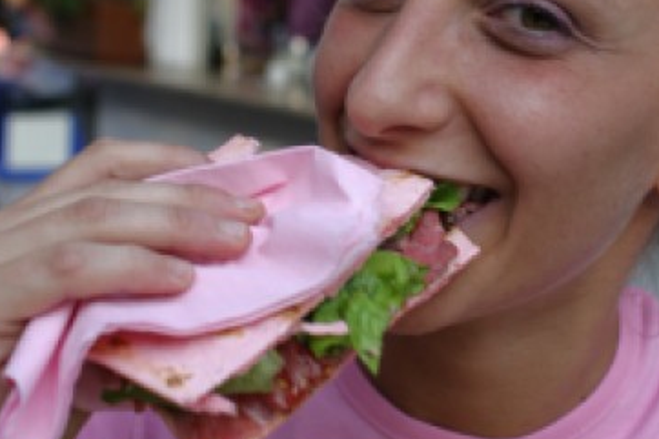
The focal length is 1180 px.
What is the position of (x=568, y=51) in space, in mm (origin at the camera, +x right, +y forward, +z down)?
(224, 1098, -157)

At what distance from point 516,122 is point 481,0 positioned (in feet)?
0.40

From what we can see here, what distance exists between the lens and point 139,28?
285 inches

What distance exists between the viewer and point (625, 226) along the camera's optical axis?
49.9 inches

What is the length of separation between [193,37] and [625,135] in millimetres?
6329

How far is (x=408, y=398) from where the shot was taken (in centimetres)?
132

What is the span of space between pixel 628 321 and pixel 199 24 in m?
6.12

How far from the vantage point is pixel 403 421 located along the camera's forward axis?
131 centimetres

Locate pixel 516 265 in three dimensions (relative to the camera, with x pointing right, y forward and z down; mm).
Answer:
(178, 1131, 43)

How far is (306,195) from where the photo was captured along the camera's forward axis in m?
1.03

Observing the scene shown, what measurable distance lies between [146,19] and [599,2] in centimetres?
647

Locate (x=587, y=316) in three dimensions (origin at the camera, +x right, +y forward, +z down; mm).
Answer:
(288, 1330, 108)

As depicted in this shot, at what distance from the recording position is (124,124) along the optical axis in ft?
25.5

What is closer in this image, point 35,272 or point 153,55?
point 35,272

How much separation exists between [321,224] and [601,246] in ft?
1.21

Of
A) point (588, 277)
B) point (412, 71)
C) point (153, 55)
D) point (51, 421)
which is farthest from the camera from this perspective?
point (153, 55)

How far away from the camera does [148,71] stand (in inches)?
278

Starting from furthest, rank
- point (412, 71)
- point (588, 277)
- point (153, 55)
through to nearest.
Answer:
point (153, 55)
point (588, 277)
point (412, 71)

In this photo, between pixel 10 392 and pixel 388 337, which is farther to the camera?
pixel 388 337

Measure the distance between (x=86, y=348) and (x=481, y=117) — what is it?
0.42 m

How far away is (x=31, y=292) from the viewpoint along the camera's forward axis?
0.92m

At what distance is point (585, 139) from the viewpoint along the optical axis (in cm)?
111

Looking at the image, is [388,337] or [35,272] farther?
[388,337]
